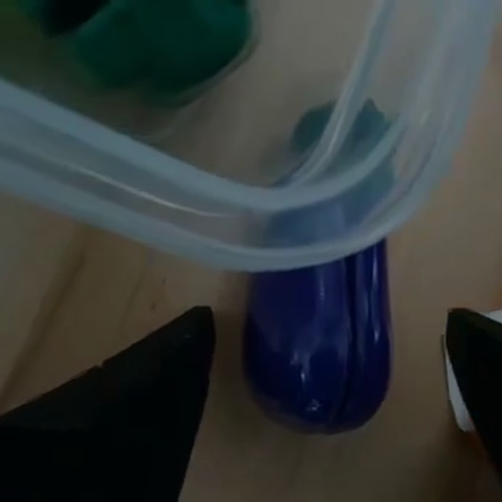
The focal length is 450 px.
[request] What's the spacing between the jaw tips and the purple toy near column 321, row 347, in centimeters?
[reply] roughly 1.7 centimeters
